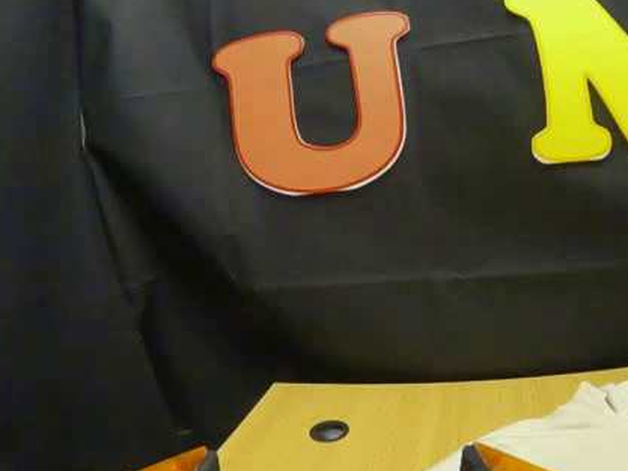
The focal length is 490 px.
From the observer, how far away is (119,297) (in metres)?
0.807

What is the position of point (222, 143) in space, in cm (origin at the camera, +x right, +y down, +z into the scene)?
(-14.4, -16.3, 72.8)

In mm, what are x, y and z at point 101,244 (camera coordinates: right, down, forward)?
(-376, 14, 793)

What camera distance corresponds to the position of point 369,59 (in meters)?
0.637

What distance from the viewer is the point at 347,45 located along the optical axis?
64.5 cm

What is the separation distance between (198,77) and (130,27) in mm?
190

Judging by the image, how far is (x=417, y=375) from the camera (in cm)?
68.0

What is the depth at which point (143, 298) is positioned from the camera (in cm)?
81.5

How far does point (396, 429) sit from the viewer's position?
56.3cm

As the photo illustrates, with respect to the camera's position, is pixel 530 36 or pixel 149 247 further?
pixel 149 247

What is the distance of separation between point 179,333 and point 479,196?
1.884 feet

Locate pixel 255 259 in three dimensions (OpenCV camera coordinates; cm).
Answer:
(-9.0, 4.1, 73.2)

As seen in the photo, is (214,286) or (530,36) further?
(214,286)

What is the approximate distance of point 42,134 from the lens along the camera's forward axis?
72.3 cm

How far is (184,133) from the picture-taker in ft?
2.416

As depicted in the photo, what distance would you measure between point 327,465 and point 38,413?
1.733ft

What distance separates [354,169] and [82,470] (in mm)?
769

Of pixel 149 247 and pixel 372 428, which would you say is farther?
pixel 149 247

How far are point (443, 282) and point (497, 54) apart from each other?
14.32 inches

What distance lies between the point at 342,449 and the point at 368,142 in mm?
463

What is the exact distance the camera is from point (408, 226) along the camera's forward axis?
64.9 centimetres
